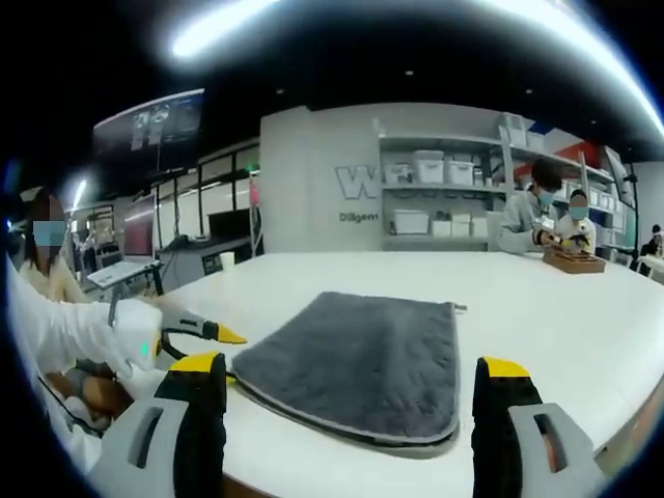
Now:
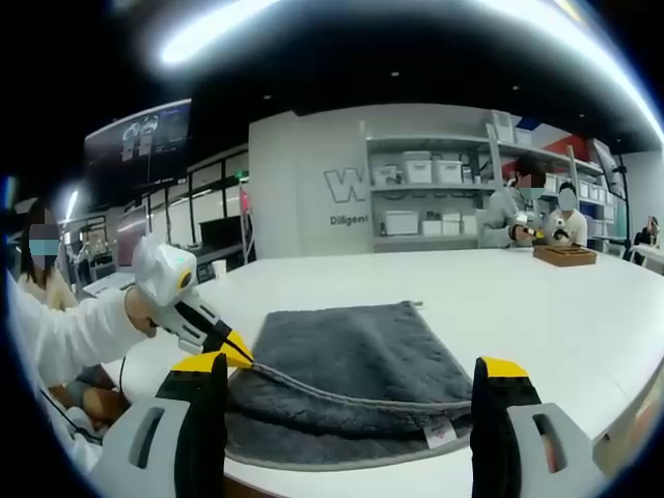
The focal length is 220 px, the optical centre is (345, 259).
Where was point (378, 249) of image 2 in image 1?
[387, 247]
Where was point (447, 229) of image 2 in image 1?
[457, 230]
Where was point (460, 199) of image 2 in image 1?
[470, 201]
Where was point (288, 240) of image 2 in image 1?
[297, 235]
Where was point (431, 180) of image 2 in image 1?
[442, 180]
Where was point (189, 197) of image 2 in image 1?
[198, 189]
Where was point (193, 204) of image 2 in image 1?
[202, 196]
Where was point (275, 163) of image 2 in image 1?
[286, 157]
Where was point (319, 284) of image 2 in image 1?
[328, 280]
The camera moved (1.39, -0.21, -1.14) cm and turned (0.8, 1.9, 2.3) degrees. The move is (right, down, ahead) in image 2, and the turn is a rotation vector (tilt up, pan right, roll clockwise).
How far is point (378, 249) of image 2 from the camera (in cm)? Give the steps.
Match in image 1: (387, 247)
Lens distortion: small
Without the rotation = (387, 247) rotated by (-0.8, -1.9, -2.3) degrees = (379, 249)
Parallax in x = 379 − 378 = 1 px, too small to triangulate
Estimated depth ≈ 274.0 cm
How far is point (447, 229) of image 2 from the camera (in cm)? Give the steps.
Match in image 1: (457, 230)
Lens distortion: too large to triangulate
Estimated depth ≈ 238.6 cm
